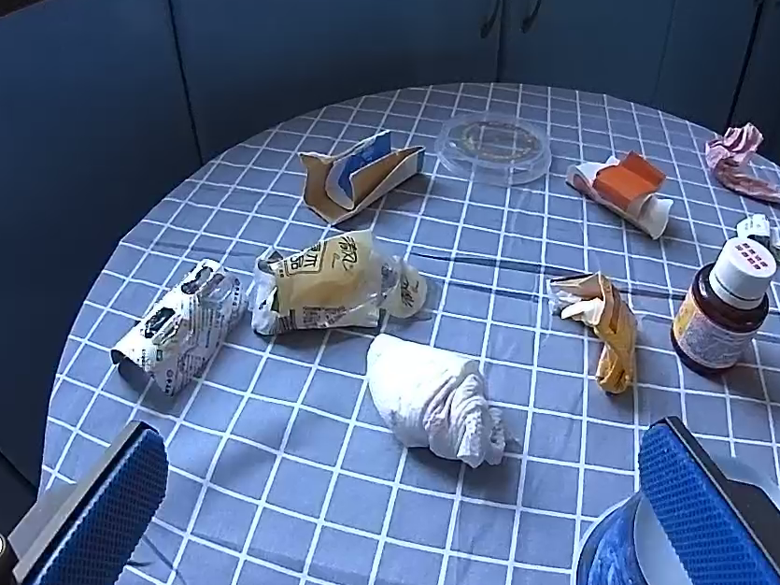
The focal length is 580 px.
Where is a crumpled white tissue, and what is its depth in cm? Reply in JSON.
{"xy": [434, 406], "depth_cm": 23.4}
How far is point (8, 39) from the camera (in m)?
0.355
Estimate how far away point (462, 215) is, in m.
0.370
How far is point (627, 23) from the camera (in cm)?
74.3
